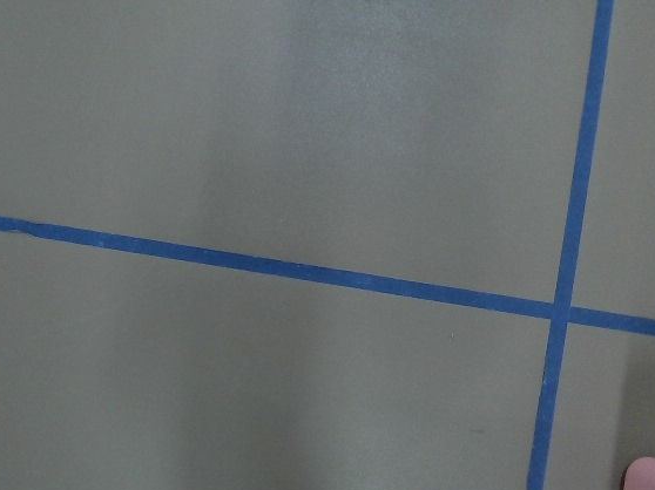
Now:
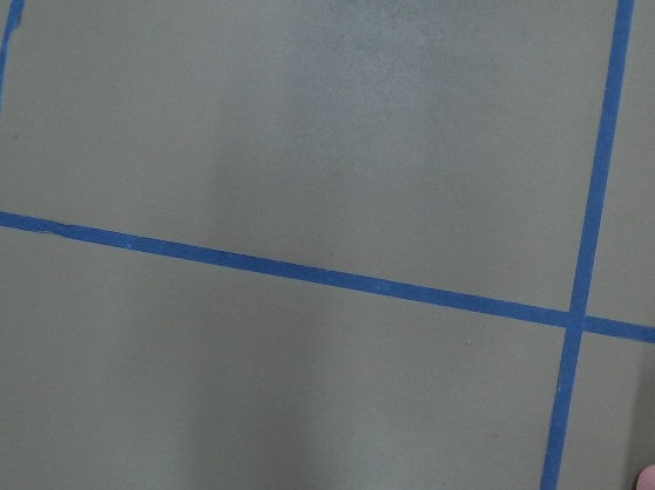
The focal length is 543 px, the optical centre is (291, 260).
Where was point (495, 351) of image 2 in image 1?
[479, 344]
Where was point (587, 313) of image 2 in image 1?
[572, 304]
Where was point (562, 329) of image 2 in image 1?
[547, 321]
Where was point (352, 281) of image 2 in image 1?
[332, 276]
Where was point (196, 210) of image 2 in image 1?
[170, 206]
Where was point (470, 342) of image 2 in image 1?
[453, 336]
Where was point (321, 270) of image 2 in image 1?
[299, 265]
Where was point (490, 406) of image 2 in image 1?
[474, 400]
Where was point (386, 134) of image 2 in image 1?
[364, 123]
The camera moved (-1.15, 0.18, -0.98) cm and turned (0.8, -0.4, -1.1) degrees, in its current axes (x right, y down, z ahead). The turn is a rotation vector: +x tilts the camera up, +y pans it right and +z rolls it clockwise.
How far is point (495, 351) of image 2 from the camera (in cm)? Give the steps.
In image 1: (479, 344)
Lens distortion: small
Corrected for the turn = (479, 344) rotated by (-0.8, 0.4, 1.1) degrees = (482, 356)
Disparity in x = 482 - 495 = -13 px
Pixels from centre = 482 - 291 = 191 px
Depth = (focal length * move right - pixels from centre * move ahead) / disparity = (543 * (-1.15) - 191 * (-0.98)) / (-13) = (-624.45 - (-187.18)) / (-13) = -437.27 / (-13) = 33.6 cm
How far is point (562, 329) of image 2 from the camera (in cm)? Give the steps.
In image 1: (547, 321)
Lens distortion: small
Corrected for the turn = (547, 321) rotated by (-0.8, 0.4, 1.1) degrees = (551, 334)
Disparity in x = 551 - 562 = -11 px
Pixels from centre = 551 - 291 = 260 px
Depth = (focal length * move right - pixels from centre * move ahead) / disparity = (543 * (-1.15) - 260 * (-0.98)) / (-11) = (-624.45 - (-254.8)) / (-11) = -369.65 / (-11) = 33.6 cm
